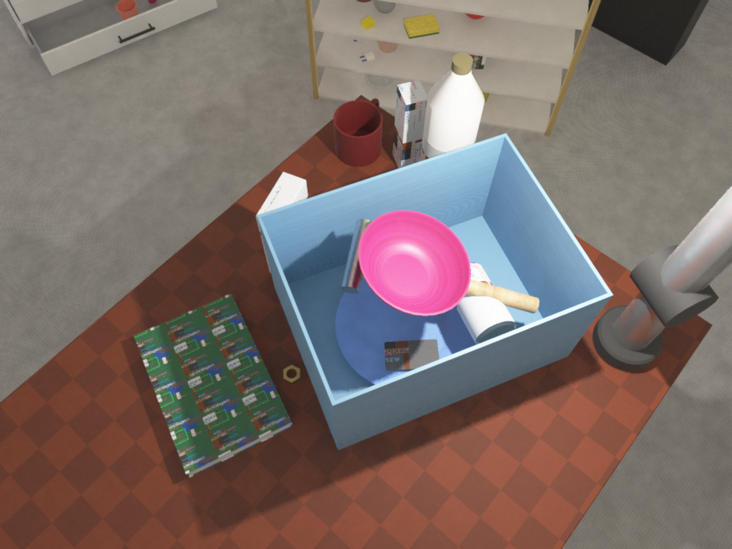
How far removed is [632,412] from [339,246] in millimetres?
531

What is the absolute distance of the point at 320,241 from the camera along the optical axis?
105.5 cm

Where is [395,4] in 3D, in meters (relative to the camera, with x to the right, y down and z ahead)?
(0.099, -0.896, 2.195)

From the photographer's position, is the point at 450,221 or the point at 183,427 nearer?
the point at 183,427

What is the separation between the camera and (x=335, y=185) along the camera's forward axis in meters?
1.23

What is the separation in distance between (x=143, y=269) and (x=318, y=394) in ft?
4.14

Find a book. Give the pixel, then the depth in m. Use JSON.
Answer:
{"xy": [211, 384], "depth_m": 1.021}

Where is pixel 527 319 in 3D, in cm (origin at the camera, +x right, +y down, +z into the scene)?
(26.9, 7.6, 110.1)

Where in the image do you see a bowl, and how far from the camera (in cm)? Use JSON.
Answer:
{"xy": [414, 263], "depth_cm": 96.6}

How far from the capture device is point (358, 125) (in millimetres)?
1281

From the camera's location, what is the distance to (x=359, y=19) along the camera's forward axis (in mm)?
2160

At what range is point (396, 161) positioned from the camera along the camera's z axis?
1.25m

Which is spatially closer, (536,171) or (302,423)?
(302,423)

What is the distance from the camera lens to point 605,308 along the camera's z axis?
3.659ft

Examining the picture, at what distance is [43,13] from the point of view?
8.002 ft

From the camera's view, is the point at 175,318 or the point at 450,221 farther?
the point at 450,221

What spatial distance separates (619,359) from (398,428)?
1.193 feet

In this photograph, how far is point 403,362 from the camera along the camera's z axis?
3.437 feet

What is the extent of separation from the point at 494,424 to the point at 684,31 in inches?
77.77
